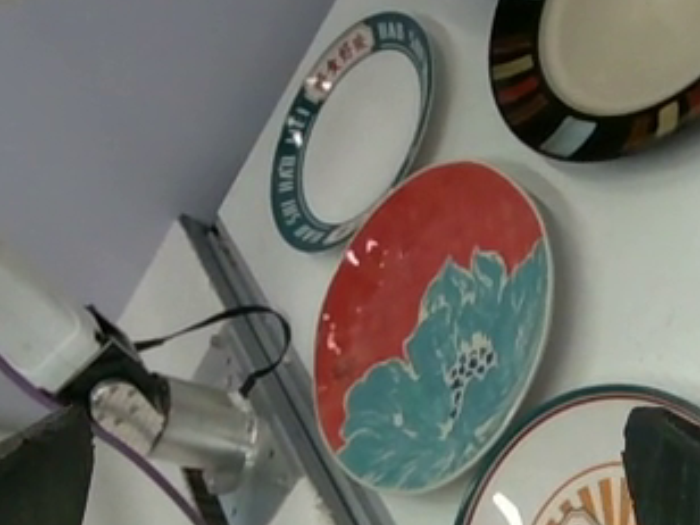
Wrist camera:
The distance of the surface at (505, 187) from the surface at (382, 62) is about 0.223 m.
The distance from the camera to the surface at (505, 187) is 0.532 m.
The distance separating the surface at (360, 37) and the surface at (621, 171) is roughly 0.312 m.
Of the surface at (246, 71) and the surface at (382, 62), the camera is farther from the surface at (246, 71).
The distance between the camera and the surface at (646, 144) comes out to 0.459 m.
The surface at (360, 37) lies at roughly 0.737 m from the camera.
The surface at (621, 171) lies at roughly 0.494 m from the camera.
The z-distance from the camera to the surface at (192, 505) is 0.724 m.
